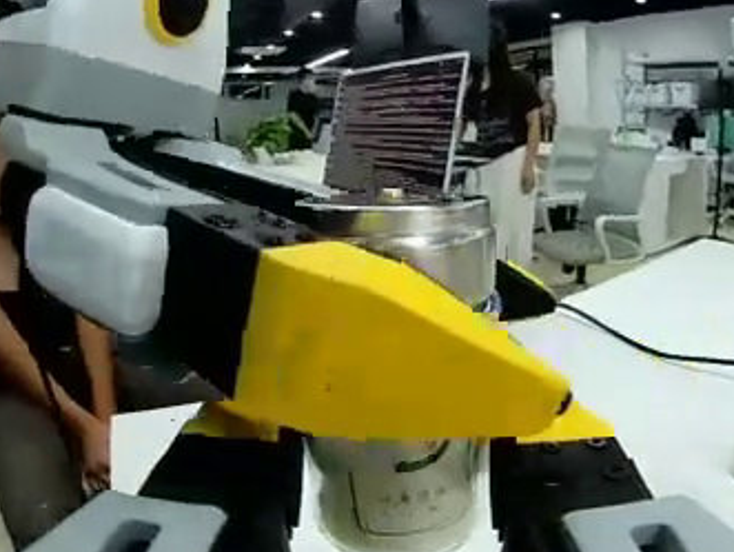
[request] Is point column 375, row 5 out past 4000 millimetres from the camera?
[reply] nope
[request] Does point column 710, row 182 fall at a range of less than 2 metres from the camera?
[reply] nope
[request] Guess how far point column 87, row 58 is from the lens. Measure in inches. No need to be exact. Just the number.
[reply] 4
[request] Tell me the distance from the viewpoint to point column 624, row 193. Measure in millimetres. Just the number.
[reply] 2111
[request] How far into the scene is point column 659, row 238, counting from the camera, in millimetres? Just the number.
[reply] 3106
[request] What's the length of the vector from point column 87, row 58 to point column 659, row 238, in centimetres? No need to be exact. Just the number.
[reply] 381
